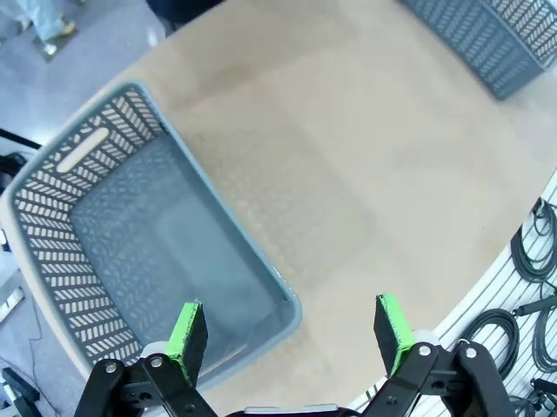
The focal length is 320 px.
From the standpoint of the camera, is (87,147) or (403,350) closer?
(403,350)

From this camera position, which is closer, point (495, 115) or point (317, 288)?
point (317, 288)

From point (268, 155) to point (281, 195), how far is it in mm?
55

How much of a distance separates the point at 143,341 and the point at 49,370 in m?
1.46

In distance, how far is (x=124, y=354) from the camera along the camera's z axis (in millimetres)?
323

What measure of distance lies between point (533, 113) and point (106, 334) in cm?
74.6

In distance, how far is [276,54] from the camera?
0.43 m

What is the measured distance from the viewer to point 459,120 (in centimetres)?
41.4

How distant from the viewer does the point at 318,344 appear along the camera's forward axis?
37.3cm

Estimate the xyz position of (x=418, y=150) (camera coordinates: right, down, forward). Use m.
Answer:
(0.197, -0.082, 0.407)

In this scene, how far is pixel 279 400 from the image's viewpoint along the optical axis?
36.1 cm

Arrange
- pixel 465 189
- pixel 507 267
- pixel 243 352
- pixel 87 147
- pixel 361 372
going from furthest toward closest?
pixel 507 267 > pixel 465 189 > pixel 361 372 > pixel 87 147 > pixel 243 352

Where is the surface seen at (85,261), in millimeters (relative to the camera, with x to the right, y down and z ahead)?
(-266, 72, 379)

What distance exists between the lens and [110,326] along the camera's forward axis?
336 mm

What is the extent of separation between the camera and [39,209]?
1.083 ft

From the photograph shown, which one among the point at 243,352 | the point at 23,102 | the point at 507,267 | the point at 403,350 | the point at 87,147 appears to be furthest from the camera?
the point at 23,102

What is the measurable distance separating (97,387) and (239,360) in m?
0.20

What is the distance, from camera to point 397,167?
15.90 inches

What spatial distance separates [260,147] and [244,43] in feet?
0.58

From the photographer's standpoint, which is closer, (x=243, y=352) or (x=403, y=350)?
(x=403, y=350)

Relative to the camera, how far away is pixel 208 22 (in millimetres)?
446

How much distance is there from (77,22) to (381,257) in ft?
7.31

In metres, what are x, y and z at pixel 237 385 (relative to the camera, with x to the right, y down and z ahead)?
(-0.052, 0.230, 0.365)
